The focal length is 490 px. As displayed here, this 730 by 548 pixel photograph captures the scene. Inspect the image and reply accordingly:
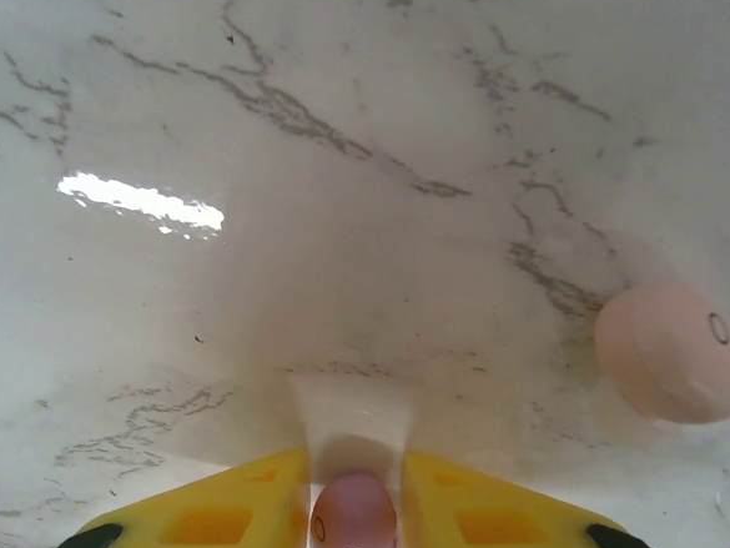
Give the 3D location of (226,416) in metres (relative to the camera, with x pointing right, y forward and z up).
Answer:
(-0.025, 0.086, -0.025)

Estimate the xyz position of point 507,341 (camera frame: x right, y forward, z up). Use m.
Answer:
(0.022, 0.075, -0.010)

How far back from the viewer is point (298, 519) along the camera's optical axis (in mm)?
76

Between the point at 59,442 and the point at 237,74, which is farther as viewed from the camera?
the point at 59,442

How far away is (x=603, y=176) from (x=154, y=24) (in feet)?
0.182

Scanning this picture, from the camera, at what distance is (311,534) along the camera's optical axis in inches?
3.45

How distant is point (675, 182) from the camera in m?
0.061

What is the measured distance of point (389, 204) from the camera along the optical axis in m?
0.064

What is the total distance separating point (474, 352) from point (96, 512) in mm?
89

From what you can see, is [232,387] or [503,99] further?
[232,387]

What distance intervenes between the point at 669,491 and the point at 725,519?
0.049 feet

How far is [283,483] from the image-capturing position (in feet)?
0.243

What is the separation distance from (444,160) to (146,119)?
3.7cm

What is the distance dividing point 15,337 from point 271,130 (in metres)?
0.057

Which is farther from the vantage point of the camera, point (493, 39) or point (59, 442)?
point (59, 442)

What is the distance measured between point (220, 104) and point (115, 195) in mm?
20

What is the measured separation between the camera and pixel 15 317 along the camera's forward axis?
0.252ft

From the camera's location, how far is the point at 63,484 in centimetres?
9.9

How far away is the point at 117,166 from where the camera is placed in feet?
0.207

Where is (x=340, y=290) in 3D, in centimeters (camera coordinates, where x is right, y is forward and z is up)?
(-0.4, 7.2, -0.2)

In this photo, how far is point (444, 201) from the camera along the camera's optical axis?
0.210ft
